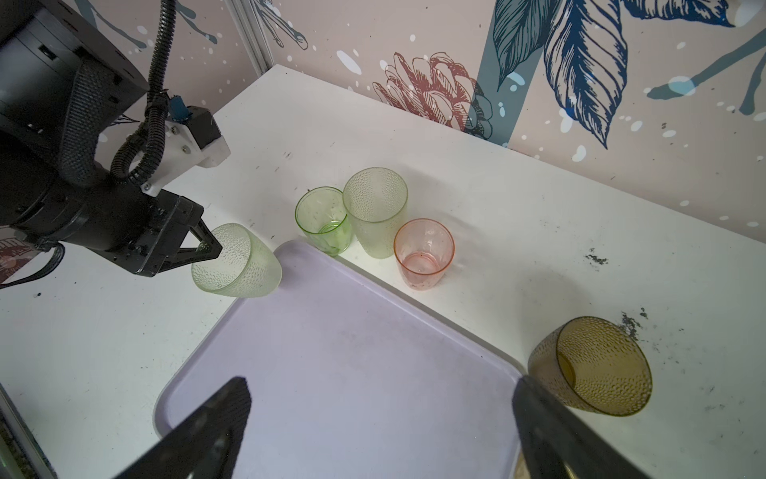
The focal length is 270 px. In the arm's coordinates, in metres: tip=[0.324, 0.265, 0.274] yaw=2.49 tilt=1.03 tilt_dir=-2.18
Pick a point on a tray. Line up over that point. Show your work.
Tray: at (352, 373)
Spot straight below the gripper: (397, 407)
Offset right in the image: about -0.054 m
Offset up in the image: about 0.034 m
Image right, in the arm's axes = (cos(yaw), sin(yaw)) = (cos(2.49), sin(2.49)) = (-0.795, 0.606)
Image up, in the arm's axes = (-sin(yaw), cos(yaw)) = (-0.606, -0.795)
Move = offset right * image right + offset up * image up = -0.054 * (-0.795, 0.606) + 0.034 * (-0.606, -0.795) = (0.022, -0.060) m
New position = tip + move = (0.324, 0.265) + (0.022, -0.060) = (0.346, 0.205) m
Distance to move = sqrt(0.022^2 + (-0.060)^2) = 0.064 m
Lined up before the move (within 0.02 m)? 0.064 >= 0.02, so no
